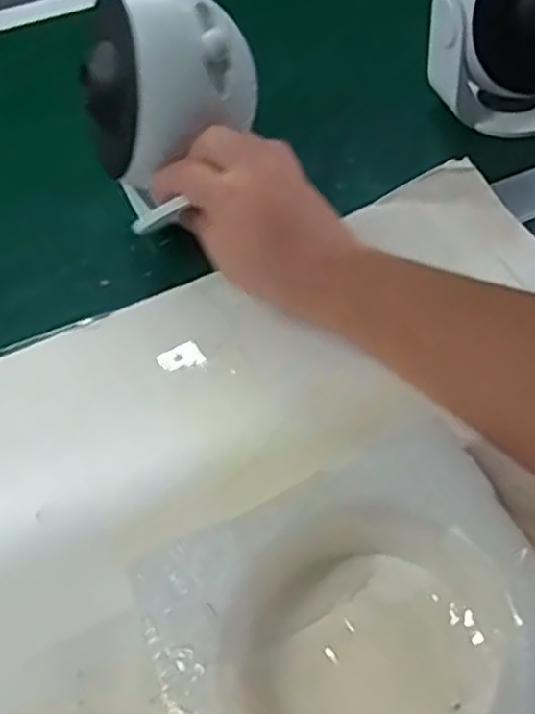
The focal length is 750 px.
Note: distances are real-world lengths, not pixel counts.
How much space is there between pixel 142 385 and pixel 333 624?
17.5 centimetres

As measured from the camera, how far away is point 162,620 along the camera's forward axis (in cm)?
28.8

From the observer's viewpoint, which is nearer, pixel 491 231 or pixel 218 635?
pixel 218 635

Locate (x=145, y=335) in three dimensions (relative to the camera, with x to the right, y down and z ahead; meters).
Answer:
(-0.070, -0.013, 0.436)

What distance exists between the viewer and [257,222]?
1.251 feet

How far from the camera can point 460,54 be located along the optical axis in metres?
0.478

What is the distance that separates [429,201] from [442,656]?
0.275 m

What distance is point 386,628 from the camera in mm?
312

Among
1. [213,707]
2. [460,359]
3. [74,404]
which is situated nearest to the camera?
[213,707]

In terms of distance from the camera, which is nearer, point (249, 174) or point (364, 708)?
point (364, 708)

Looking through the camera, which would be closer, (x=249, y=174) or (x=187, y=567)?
(x=187, y=567)

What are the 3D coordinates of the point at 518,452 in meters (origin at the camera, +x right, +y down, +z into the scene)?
(0.113, 0.043, 0.332)

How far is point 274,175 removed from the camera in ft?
1.264

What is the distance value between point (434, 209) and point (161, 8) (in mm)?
199

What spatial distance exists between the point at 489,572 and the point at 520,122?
0.356 metres

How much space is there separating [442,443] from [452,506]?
29mm

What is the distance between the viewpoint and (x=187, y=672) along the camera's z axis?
10.83 inches

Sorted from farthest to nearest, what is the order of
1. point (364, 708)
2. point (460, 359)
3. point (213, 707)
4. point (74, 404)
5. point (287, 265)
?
point (74, 404) → point (287, 265) → point (460, 359) → point (364, 708) → point (213, 707)

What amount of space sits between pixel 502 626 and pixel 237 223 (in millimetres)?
226

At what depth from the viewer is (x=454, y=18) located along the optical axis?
465 mm

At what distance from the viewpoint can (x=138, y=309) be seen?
0.440m

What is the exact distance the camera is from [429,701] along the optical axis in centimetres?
29.3

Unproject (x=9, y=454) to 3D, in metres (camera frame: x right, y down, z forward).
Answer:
(-0.136, 0.051, 0.410)
